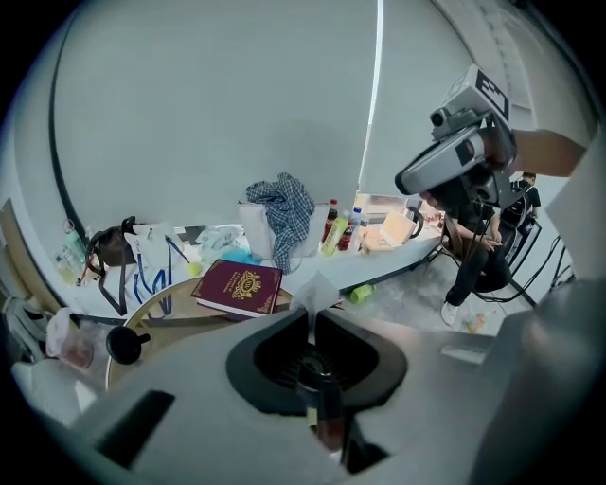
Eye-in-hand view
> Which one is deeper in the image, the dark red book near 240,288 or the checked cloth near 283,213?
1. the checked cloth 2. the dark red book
1
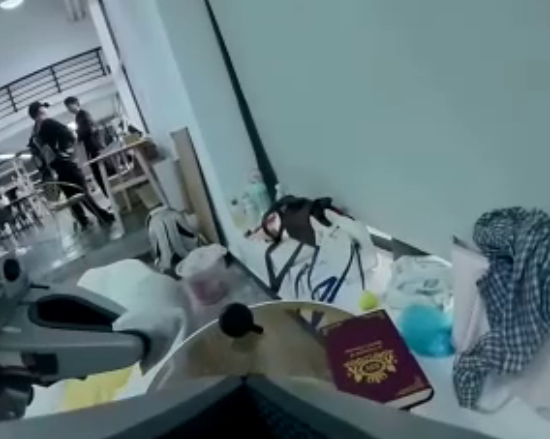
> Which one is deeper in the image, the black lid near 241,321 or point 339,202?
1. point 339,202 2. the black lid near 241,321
1
